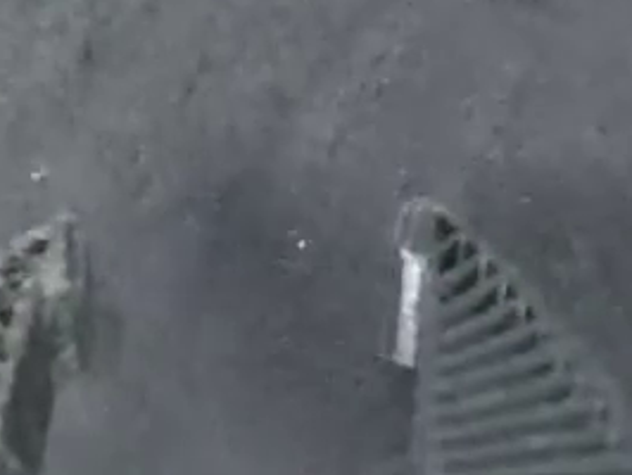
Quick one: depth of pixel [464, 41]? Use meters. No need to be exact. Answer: 0.14
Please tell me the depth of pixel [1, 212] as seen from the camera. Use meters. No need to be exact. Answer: 0.14
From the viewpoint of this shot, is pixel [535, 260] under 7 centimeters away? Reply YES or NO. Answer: NO
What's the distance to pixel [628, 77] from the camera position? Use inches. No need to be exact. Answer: 6
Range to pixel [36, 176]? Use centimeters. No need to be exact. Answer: 14
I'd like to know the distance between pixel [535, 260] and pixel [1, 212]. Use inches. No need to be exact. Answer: 3
